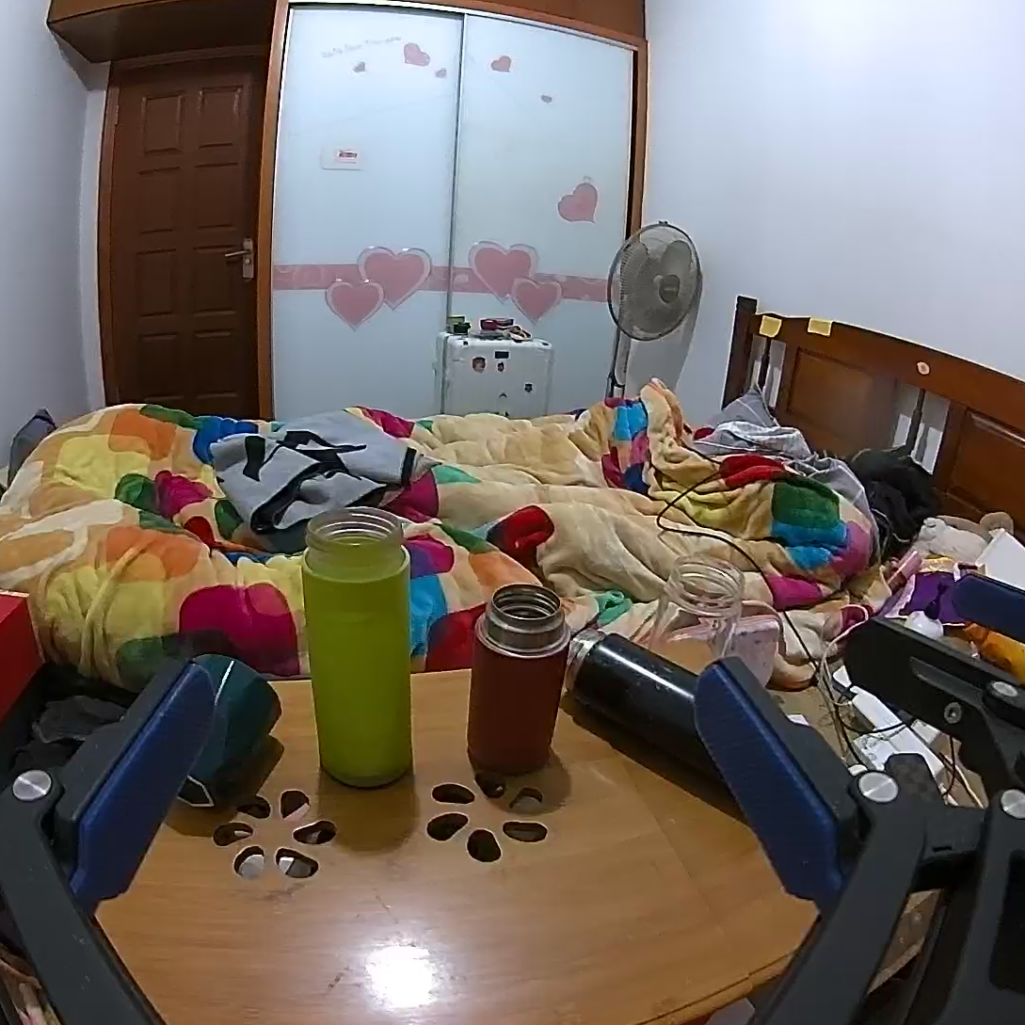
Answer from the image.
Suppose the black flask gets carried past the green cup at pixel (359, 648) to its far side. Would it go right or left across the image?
Left.
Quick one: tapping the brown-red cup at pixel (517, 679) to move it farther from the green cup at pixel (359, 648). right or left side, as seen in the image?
Left.
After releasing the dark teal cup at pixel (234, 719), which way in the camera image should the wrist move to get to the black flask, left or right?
Right.
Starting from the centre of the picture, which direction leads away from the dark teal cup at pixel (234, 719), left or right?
Right.
